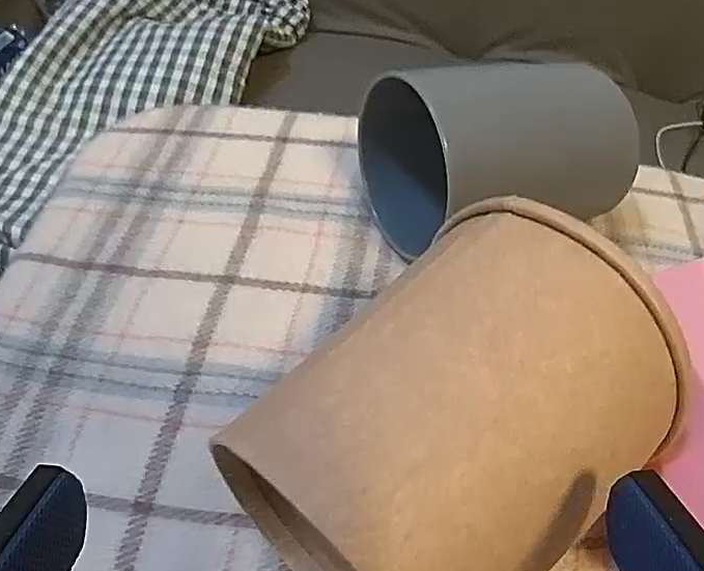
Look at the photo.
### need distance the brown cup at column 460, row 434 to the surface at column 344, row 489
23 mm

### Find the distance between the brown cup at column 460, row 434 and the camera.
112 mm

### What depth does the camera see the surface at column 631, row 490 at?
98 mm

